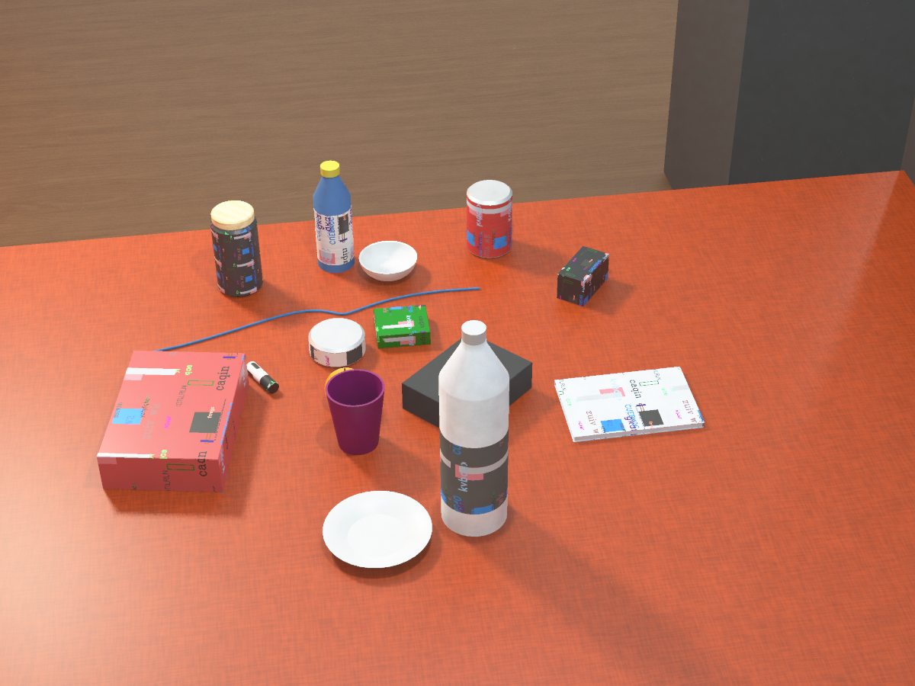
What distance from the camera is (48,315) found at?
243.2 centimetres

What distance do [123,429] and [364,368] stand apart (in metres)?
0.382

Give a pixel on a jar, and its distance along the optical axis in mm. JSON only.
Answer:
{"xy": [236, 248], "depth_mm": 2403}

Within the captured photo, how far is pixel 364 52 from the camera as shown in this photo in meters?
4.565

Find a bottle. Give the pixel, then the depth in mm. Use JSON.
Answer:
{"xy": [333, 221], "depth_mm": 2456}

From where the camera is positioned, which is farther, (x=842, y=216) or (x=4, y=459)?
(x=842, y=216)

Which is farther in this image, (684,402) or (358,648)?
(684,402)

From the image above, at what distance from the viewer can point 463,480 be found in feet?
6.496

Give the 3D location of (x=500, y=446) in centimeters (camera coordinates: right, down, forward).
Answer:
(5.4, 13.1, 196.2)

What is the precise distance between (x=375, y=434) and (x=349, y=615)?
310 millimetres

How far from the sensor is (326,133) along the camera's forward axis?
4.198 metres

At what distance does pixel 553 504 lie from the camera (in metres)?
2.086

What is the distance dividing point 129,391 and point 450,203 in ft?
6.015

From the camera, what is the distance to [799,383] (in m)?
2.283

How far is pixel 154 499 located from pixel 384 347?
0.445 metres

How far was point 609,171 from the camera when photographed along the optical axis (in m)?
4.031

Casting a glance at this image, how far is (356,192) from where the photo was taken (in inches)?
155.84

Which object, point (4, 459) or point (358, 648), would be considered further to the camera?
point (4, 459)

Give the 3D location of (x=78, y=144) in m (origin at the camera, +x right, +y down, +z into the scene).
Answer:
(-1.014, -0.532, 4.159)
